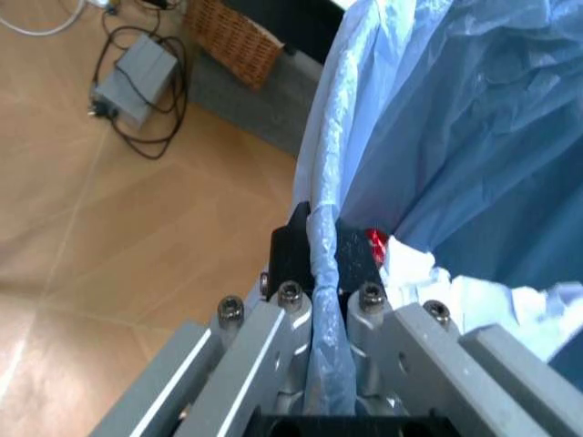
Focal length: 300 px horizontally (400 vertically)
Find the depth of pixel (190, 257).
around 86.9 centimeters
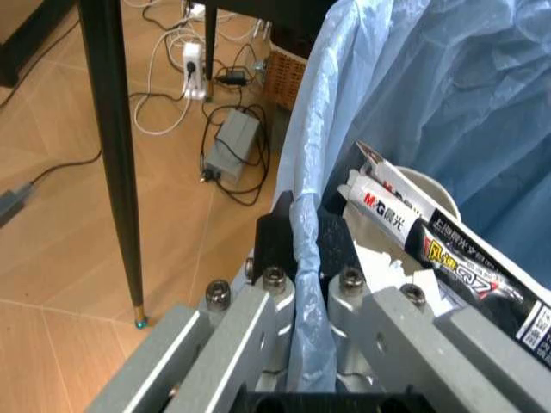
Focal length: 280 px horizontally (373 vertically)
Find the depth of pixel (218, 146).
around 107.8 centimeters
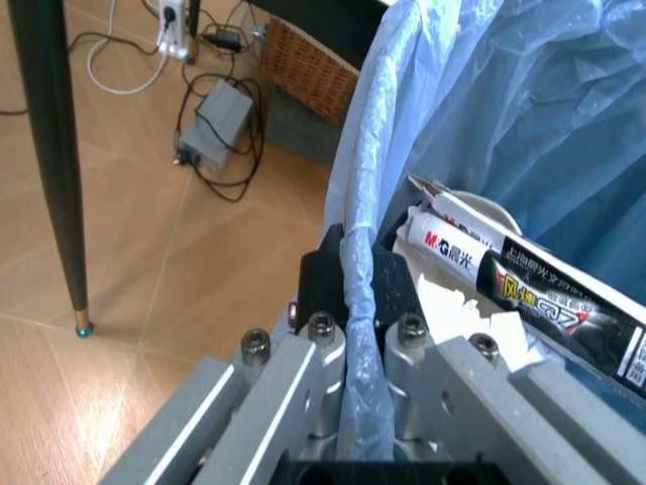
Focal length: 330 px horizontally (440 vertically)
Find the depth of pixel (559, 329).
around 14.3 centimeters
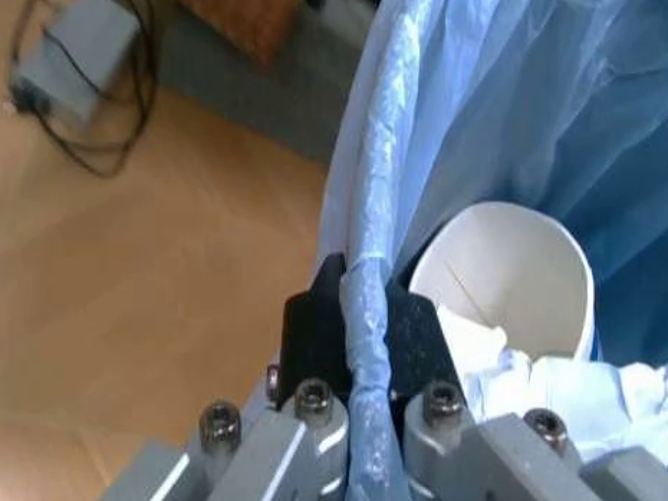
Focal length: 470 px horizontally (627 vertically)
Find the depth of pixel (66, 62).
around 92.2 centimeters
